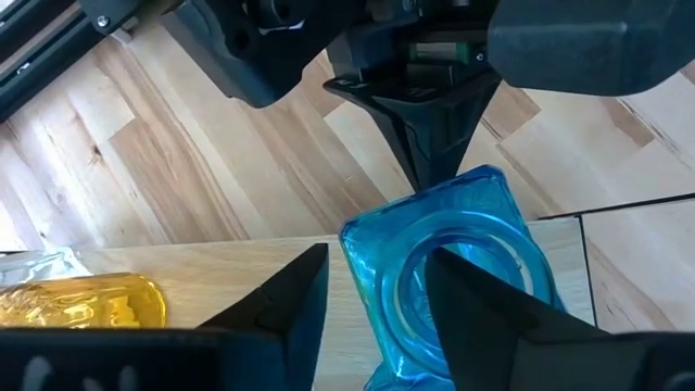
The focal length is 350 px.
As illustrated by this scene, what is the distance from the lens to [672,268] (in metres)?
0.233

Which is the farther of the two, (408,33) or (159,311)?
(159,311)

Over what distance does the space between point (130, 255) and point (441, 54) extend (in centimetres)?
24.4

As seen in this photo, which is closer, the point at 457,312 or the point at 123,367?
the point at 123,367

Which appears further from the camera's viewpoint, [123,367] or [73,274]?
[73,274]

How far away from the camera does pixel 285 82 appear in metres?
0.098

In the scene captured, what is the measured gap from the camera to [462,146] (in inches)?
6.24

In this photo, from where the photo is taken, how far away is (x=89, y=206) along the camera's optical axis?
12.23 inches

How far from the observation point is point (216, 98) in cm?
30.4

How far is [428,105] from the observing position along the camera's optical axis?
0.408 ft

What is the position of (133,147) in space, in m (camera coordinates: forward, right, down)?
(0.312, -0.193, -0.046)

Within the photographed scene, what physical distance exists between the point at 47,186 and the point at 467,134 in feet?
1.215

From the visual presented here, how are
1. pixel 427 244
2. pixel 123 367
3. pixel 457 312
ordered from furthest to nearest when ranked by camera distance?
1. pixel 427 244
2. pixel 457 312
3. pixel 123 367

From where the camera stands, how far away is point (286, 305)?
0.066m

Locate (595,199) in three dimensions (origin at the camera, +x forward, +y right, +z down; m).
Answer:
(0.246, 0.173, 0.000)

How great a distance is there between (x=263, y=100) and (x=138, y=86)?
287 mm

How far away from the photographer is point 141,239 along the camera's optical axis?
298mm

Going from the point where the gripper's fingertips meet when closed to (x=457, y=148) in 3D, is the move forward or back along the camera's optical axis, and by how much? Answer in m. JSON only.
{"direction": "forward", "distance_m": 0.048}

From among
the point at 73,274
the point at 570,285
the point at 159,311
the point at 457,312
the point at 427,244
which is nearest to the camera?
the point at 457,312

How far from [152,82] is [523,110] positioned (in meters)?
0.317

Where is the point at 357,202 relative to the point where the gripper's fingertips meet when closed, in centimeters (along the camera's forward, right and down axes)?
(16.3, -0.4, -1.6)

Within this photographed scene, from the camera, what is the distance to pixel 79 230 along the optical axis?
0.309 meters

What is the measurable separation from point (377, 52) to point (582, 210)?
197 millimetres

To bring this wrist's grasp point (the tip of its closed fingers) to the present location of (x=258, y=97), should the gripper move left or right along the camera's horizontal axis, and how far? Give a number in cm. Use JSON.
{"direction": "left", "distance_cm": 3.5}

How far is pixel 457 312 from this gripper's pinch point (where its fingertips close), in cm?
3.2

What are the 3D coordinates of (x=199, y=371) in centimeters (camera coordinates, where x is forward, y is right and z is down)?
(3.6, -1.5, 1.8)

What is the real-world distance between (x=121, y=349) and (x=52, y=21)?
441 mm
